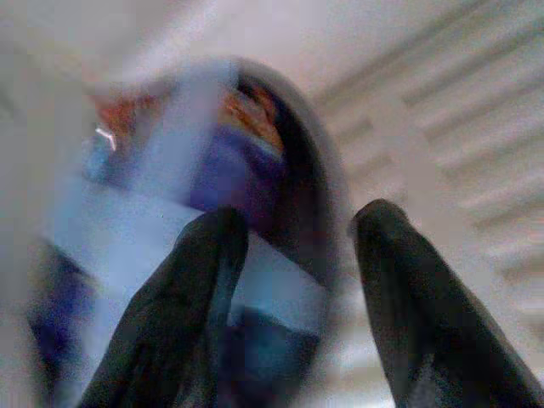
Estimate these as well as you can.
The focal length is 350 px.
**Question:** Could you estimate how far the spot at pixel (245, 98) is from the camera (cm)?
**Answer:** approx. 14.0 centimeters

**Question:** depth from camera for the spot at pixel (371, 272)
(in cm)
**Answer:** approx. 8.5 centimeters

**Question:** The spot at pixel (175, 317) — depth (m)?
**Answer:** approx. 0.061 meters

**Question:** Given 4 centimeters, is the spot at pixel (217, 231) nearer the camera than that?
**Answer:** no

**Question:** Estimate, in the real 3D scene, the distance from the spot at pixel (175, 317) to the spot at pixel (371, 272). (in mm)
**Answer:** approx. 48 millimeters

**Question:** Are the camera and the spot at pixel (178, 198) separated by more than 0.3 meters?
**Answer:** no

